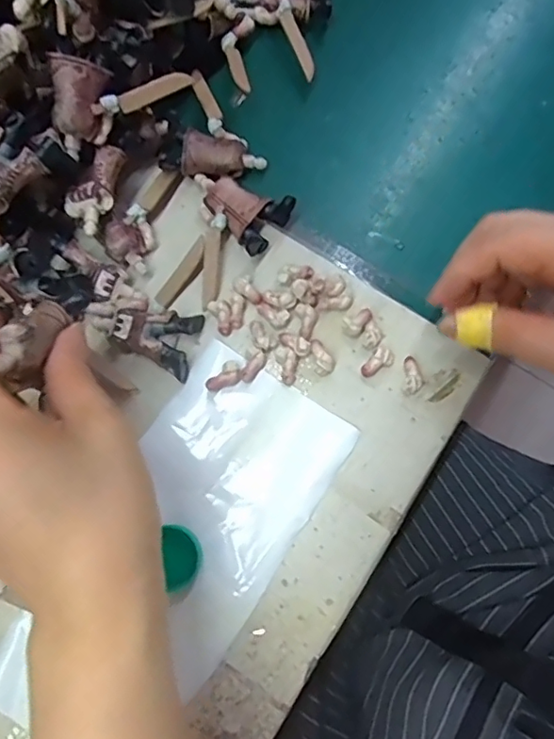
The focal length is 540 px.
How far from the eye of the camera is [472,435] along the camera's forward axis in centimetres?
46.9

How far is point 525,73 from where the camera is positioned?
337 millimetres

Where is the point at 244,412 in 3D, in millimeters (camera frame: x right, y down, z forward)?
(-18, 24, 298)

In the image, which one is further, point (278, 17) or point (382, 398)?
point (278, 17)

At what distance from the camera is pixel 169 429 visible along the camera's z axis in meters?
0.293

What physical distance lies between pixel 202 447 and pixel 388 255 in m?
0.154

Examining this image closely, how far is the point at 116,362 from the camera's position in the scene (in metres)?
0.305

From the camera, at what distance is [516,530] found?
1.343 ft

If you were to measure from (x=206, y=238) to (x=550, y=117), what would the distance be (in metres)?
0.224

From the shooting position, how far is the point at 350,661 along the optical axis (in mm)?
429

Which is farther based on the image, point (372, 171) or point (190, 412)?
point (372, 171)

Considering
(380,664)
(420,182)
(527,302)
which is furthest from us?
(380,664)

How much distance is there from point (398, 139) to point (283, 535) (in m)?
0.245

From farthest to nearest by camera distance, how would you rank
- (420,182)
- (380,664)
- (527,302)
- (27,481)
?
(380,664) > (420,182) > (527,302) > (27,481)

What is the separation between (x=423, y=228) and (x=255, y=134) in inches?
4.65

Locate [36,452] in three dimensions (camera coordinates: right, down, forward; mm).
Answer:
(-80, 28, 180)

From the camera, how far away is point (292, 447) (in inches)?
11.54

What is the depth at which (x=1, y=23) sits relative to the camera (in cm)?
23.4

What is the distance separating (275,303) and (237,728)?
0.217 metres

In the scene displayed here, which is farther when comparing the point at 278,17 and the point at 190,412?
the point at 278,17

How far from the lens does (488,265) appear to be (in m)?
0.240

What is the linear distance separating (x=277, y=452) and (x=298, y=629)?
8.9cm

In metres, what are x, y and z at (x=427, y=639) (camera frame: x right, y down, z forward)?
(0.102, 0.184, 0.367)
